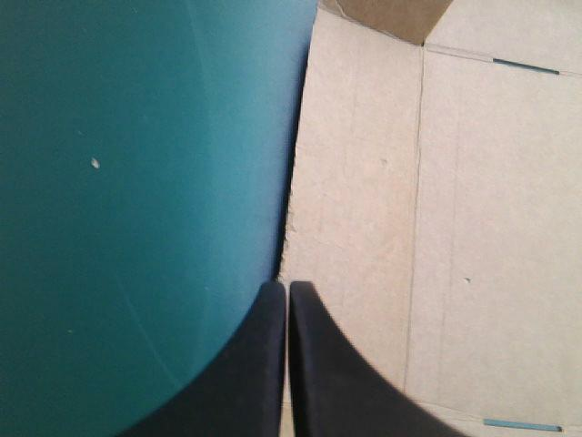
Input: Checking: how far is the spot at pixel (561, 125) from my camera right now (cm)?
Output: Around 37.6cm.
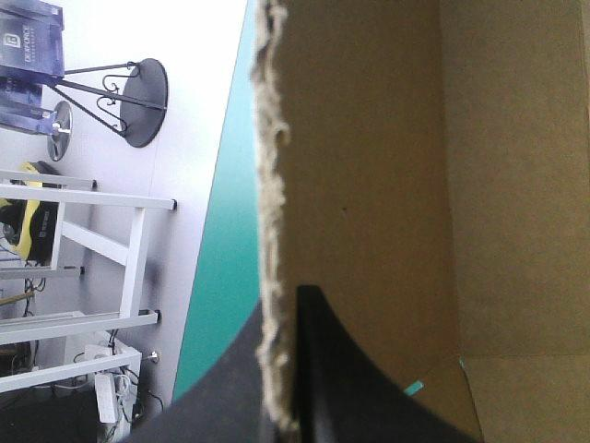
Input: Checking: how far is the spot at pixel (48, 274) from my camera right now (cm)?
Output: Around 297.0cm.
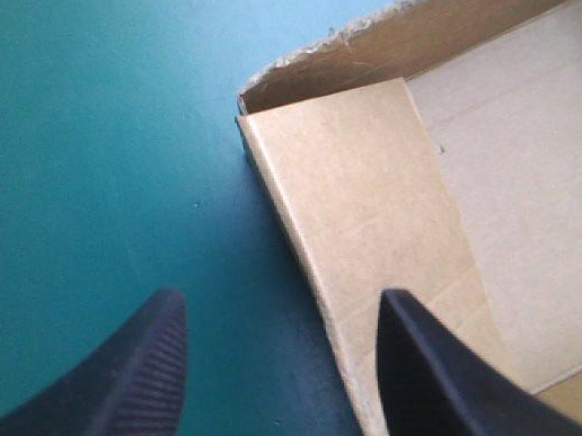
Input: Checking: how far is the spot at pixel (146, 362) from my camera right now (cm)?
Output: Around 9.0cm.
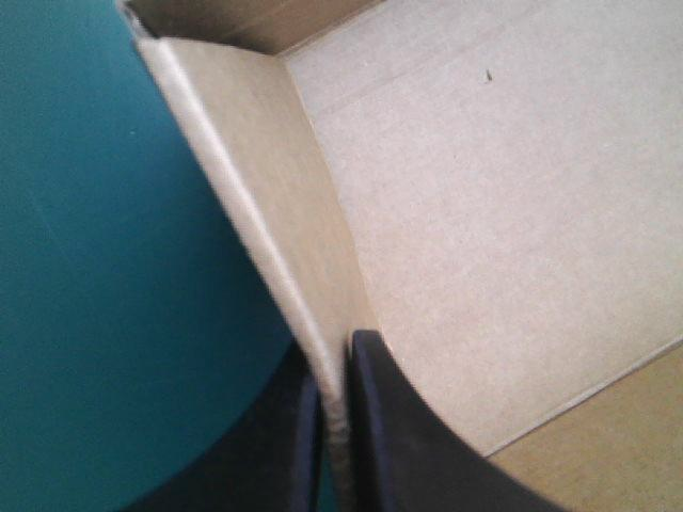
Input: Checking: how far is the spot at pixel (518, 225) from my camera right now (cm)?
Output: Around 19.2cm.
